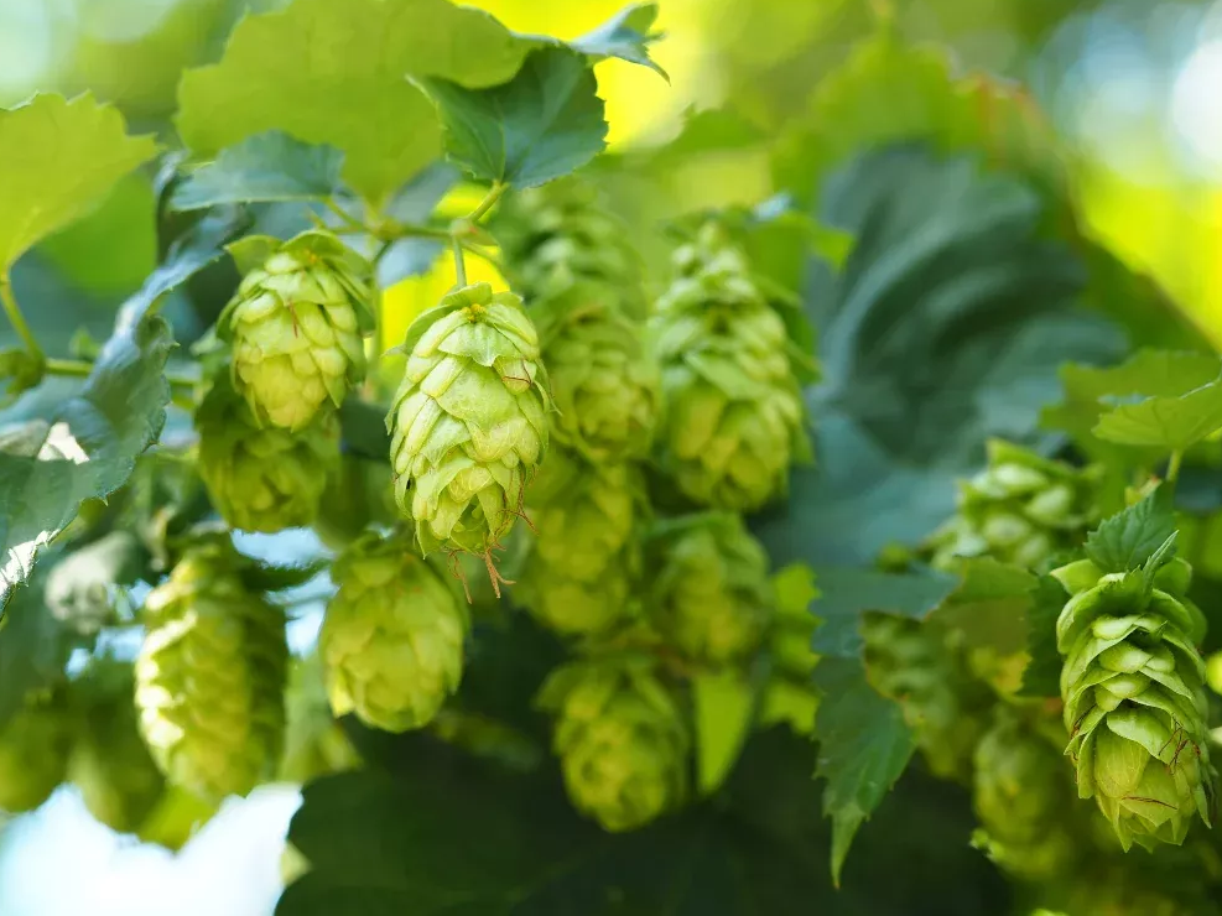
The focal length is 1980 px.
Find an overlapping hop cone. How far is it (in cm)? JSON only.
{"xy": [1135, 698], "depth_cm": 26.8}
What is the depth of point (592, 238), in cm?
33.6
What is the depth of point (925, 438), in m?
0.421
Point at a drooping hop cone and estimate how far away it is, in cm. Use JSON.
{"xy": [724, 381], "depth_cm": 32.2}
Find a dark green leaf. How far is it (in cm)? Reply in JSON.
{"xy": [524, 120], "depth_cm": 30.9}
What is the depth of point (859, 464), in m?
0.400
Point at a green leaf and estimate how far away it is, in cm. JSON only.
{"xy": [41, 466], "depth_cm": 29.4}
